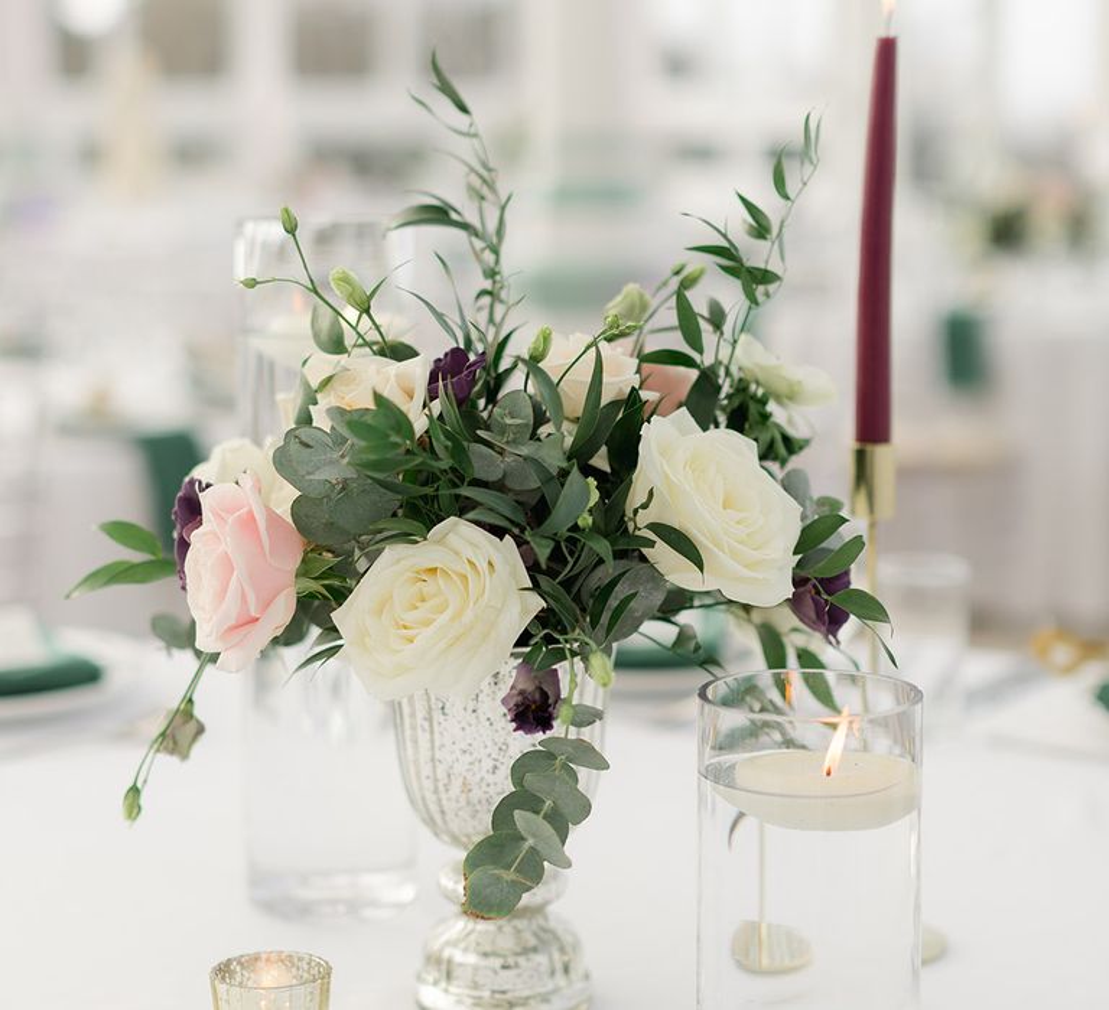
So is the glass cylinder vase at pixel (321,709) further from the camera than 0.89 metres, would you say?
Yes.
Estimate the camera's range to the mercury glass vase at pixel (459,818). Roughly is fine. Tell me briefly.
In camera coordinates, the mercury glass vase at pixel (459,818) has a depth of 1.2 metres.
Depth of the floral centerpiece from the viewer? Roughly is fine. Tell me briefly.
The distance between the lens and the floral centerpiece is 1.1 metres.
